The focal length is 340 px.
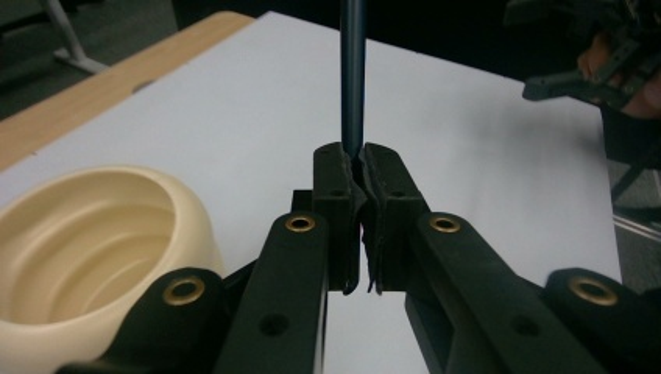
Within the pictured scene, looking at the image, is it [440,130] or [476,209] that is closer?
[476,209]

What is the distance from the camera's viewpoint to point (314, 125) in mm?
370

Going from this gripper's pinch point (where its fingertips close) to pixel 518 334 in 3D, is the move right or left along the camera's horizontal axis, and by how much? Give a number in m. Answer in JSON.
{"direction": "right", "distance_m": 0.018}

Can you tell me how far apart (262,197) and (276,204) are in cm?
1.5

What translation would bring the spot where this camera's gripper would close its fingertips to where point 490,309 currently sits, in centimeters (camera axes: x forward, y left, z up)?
(-5.7, -1.6, -1.8)

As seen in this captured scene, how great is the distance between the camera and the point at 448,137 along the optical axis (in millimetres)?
374

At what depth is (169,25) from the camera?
6.762 ft

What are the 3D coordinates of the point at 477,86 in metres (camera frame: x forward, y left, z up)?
(0.456, -0.199, 0.137)

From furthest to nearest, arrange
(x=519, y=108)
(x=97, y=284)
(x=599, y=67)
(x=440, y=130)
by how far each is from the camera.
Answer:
1. (x=519, y=108)
2. (x=440, y=130)
3. (x=599, y=67)
4. (x=97, y=284)

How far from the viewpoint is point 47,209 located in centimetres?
17.3

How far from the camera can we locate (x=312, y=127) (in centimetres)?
36.7

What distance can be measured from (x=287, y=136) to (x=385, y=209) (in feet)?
0.926

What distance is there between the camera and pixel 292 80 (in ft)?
1.405

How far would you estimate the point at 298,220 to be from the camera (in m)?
0.079

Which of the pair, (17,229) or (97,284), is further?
(97,284)

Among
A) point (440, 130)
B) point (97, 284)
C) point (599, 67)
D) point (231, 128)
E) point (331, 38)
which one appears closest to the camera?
point (97, 284)

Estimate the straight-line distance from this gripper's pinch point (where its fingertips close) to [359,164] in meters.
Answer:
0.010

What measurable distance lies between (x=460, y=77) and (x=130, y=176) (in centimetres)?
43.5

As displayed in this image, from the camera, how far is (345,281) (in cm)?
8.9

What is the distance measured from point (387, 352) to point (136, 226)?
0.178 metres

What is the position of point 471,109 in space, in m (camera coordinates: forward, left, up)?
(0.416, -0.174, 0.096)

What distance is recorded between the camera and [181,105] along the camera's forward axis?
14.72 inches

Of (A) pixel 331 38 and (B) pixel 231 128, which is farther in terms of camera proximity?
(A) pixel 331 38

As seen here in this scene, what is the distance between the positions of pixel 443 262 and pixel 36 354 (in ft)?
0.485

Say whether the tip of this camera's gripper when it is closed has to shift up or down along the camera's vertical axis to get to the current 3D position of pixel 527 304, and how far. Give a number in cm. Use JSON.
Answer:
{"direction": "down", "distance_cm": 1.7}

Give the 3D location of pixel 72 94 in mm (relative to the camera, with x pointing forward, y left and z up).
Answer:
(403, 310, 112)

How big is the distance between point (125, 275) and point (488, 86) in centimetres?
46.6
